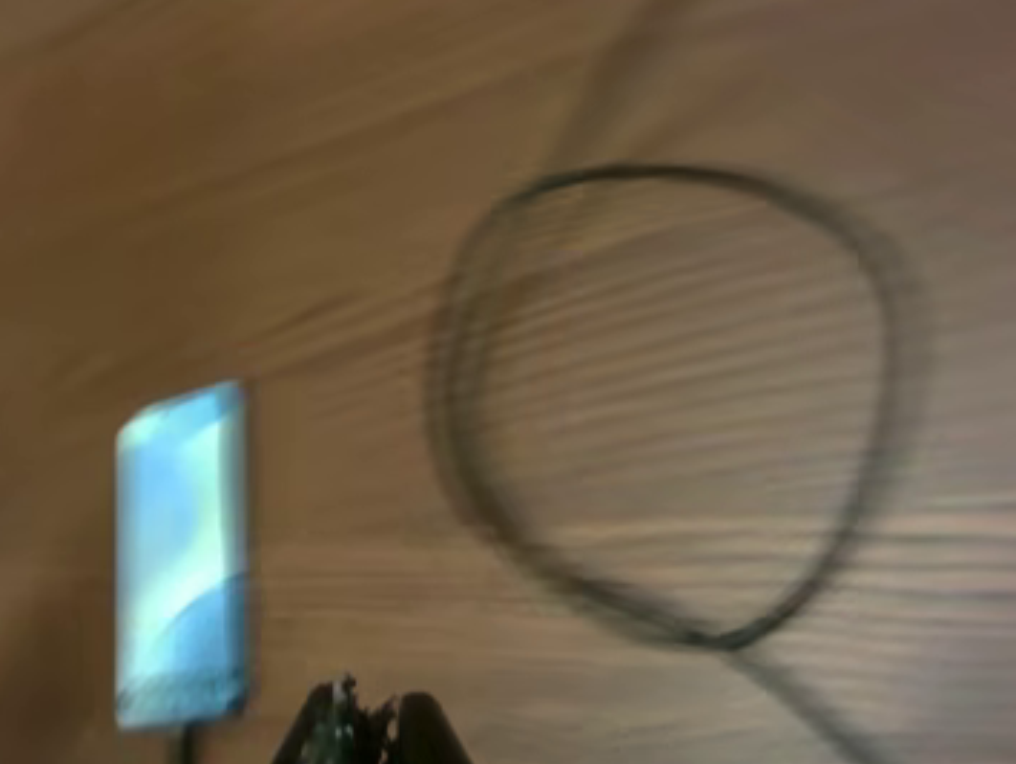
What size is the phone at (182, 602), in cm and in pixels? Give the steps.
Physical size ≈ 15.9 cm
Endpoints: (182, 397), (182, 725)
Size in pixels = 725 - 397 = 328 px
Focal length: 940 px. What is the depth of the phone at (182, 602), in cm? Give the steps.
Depth = focal length · physical size / size in pixels = 940 · 15.9 / 328 = 45.6 cm
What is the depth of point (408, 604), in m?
0.393
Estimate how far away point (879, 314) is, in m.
0.330
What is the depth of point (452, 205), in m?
0.439
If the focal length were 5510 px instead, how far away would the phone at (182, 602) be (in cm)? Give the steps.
Depth = focal length · physical size / size in pixels = 5510 · 15.9 / 328 = 267.1 cm
